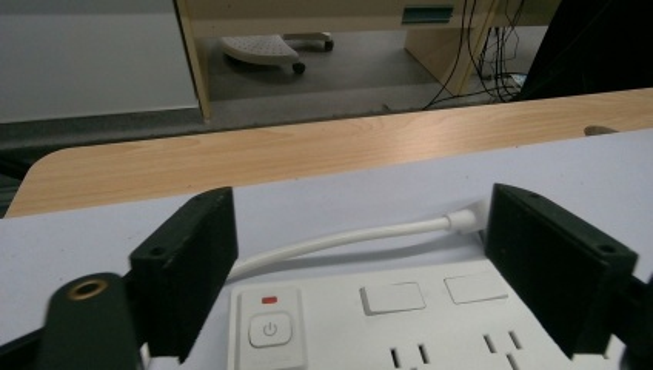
1. Let me know the depth of the power strip.
around 0.156 m
2. What's the grasp width for the switch near column 395, row 296?
around 0.012 m
3. So how long's the switch near column 395, row 296?
around 0.030 m
4. What's the grasp width for the power button?
around 0.018 m
5. Depth reading at the power button?
around 0.145 m
